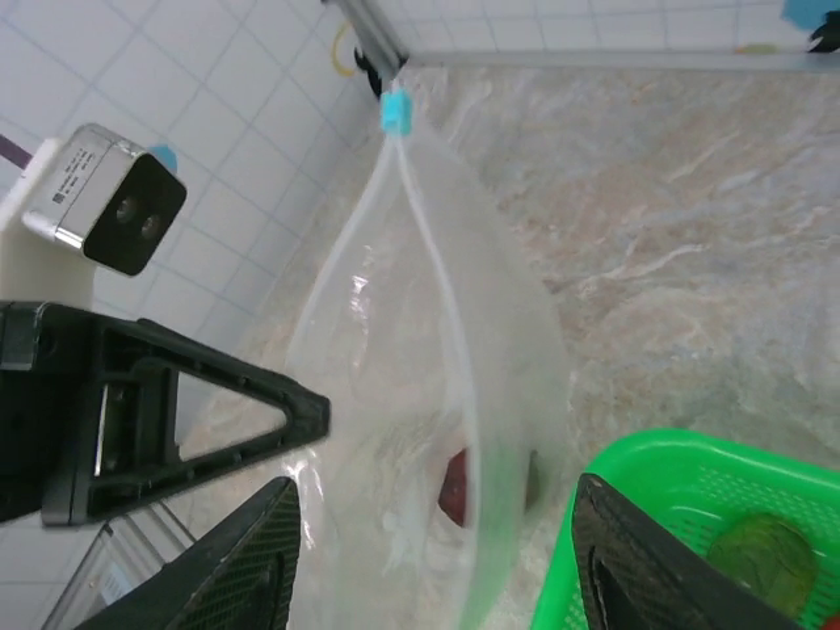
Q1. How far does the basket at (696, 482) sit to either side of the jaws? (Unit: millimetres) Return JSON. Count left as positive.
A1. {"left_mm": -181}

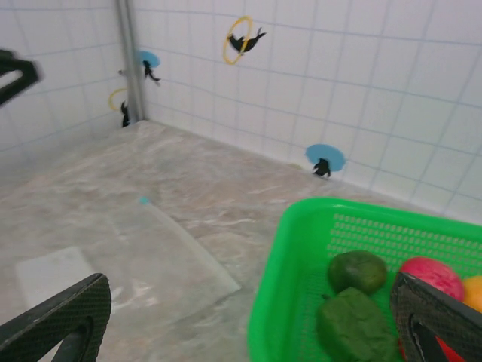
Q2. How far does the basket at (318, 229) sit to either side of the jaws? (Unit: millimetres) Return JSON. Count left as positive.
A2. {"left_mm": -96}

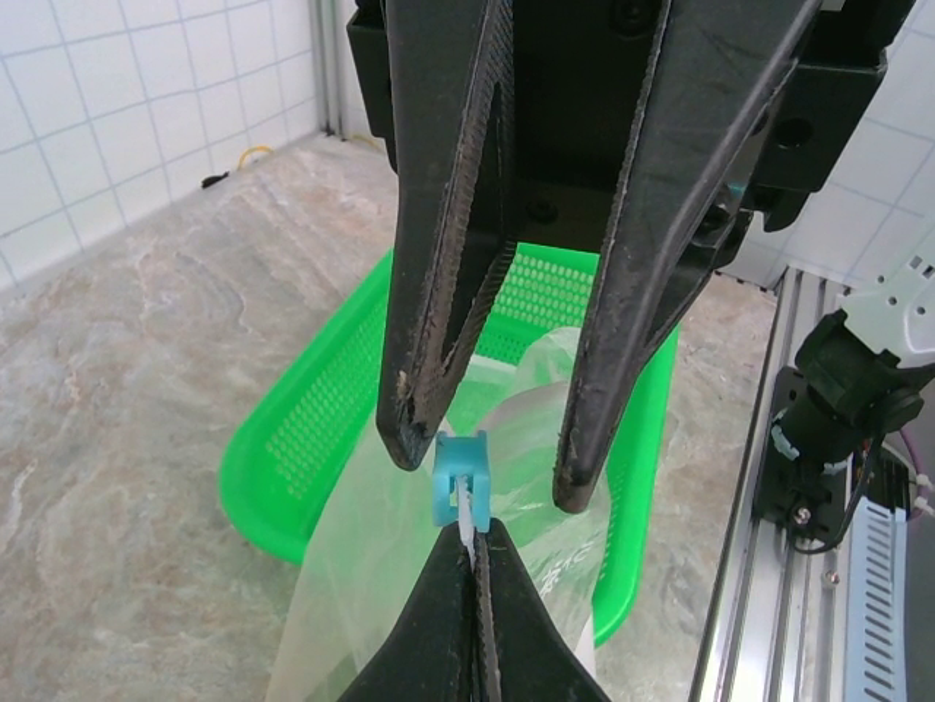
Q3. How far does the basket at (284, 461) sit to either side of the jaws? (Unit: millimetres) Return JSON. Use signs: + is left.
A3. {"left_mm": 132}

